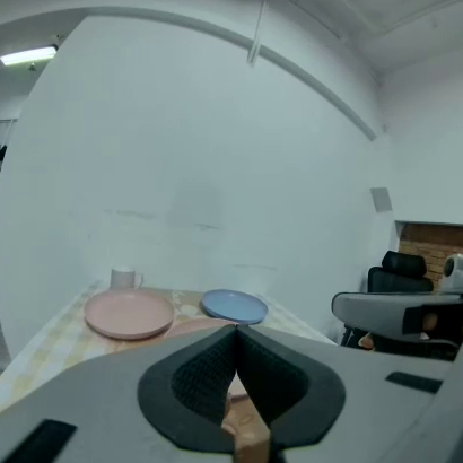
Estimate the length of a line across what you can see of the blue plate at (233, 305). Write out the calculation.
Real span ≈ 24.6 cm
Edge pixels: (201, 299), (266, 314)
Span in pixels = √((266 - 201)² + (314 - 299)²) = 67 px
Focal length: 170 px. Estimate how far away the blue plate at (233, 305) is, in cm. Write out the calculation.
Depth = focal length × real span / span in pixels = 170 × 24.6 / 67 = 62.4 cm
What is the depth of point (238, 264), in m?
0.787
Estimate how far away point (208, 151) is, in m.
0.675
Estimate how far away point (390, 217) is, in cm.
113.0
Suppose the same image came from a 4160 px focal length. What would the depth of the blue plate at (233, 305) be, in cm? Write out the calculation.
Depth = focal length × real span / span in pixels = 4160 × 24.6 / 67 = 1527.4 cm
